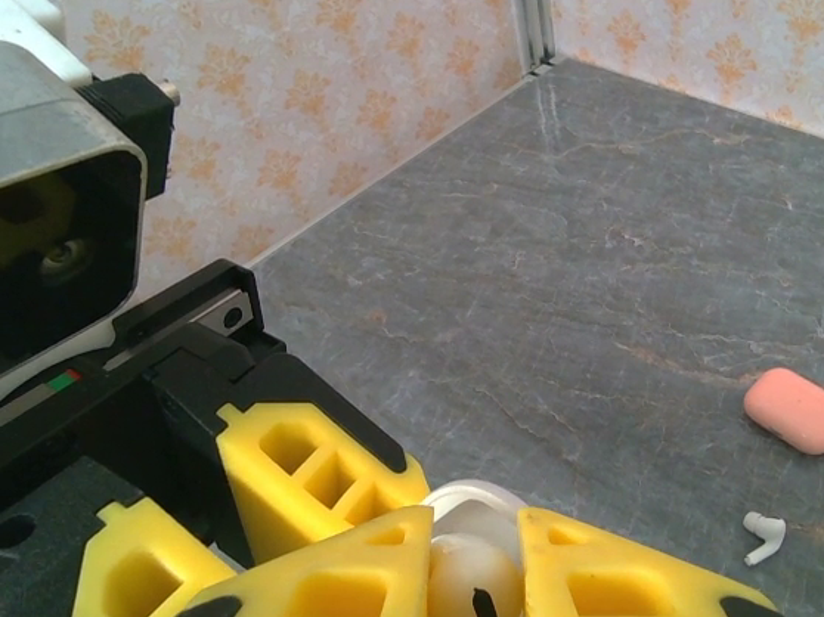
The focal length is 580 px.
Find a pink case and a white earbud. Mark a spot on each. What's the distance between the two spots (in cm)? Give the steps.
Pink case: at (786, 403), depth ≈ 37.5 cm
White earbud: at (770, 529), depth ≈ 33.7 cm
Gap in the image plane ≈ 7.4 cm
Depth gap = 37.5 − 33.7 = 3.8 cm
Distance = √(gap in the image plane² + depth gap²) = √(7.4² + 3.8²) = 8.3 cm
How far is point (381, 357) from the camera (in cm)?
50.2
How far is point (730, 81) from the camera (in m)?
0.629
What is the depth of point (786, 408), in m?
0.373
